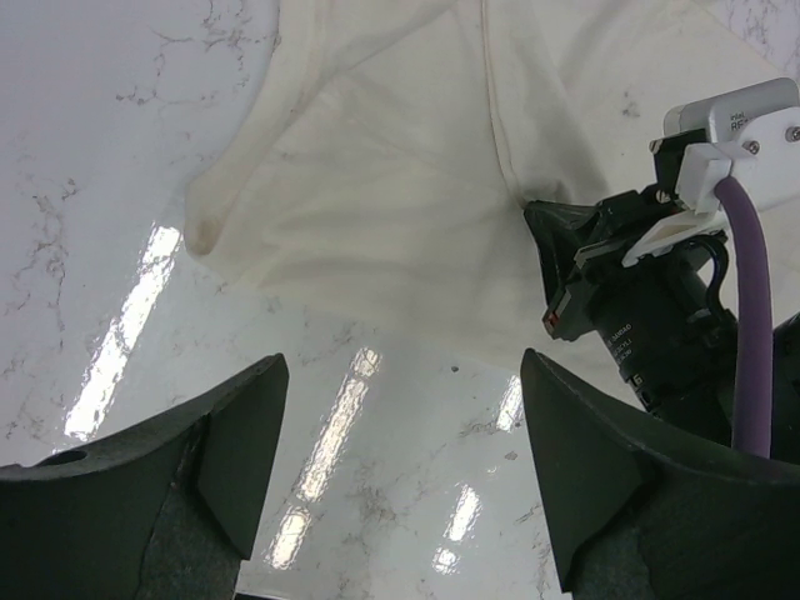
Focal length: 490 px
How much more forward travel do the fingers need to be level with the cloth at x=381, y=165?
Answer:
0.182 meters ahead.
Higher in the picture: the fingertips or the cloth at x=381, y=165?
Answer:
The cloth at x=381, y=165 is higher in the picture.
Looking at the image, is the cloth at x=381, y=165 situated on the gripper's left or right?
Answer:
I'd say left.
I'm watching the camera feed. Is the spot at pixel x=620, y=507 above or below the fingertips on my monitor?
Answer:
The spot at pixel x=620, y=507 appears below the fingertips in the shot.
